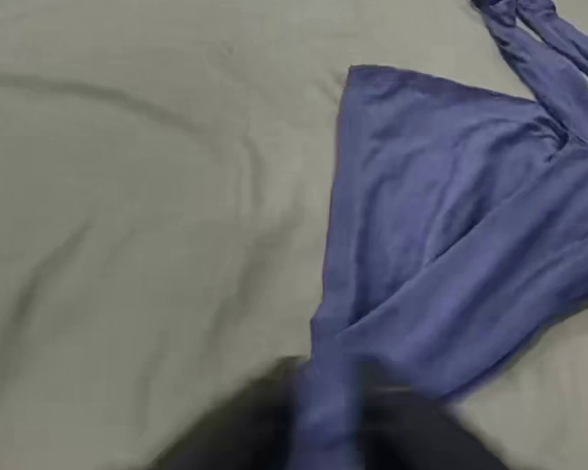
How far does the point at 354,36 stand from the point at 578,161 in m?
0.292

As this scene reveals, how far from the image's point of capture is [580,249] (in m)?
0.227

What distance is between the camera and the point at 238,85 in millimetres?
377

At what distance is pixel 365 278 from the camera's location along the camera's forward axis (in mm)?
250

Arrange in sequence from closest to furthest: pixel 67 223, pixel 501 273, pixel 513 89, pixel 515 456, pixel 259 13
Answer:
pixel 515 456 → pixel 501 273 → pixel 67 223 → pixel 513 89 → pixel 259 13

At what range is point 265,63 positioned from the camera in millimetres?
399

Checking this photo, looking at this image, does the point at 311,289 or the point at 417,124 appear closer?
the point at 311,289

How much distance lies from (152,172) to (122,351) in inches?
5.87

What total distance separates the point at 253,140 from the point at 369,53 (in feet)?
0.615

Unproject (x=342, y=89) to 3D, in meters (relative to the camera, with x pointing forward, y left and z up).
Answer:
(0.369, -0.047, 0.142)

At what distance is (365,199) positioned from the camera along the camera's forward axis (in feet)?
0.940

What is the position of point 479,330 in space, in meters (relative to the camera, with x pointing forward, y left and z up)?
(0.222, -0.110, -0.060)

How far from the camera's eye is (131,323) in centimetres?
23.9

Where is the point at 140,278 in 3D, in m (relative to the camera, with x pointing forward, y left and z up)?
(0.257, 0.102, -0.031)

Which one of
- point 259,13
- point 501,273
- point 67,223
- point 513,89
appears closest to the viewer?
point 501,273

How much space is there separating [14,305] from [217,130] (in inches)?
8.61

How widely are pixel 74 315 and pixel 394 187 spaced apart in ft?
0.800

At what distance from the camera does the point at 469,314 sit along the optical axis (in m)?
0.225

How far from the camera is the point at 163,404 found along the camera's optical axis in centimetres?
21.0

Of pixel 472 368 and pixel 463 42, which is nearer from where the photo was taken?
pixel 472 368

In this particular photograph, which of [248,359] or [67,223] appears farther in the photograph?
[67,223]

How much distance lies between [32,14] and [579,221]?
32.95 inches

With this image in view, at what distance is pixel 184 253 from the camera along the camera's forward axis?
26.7 cm
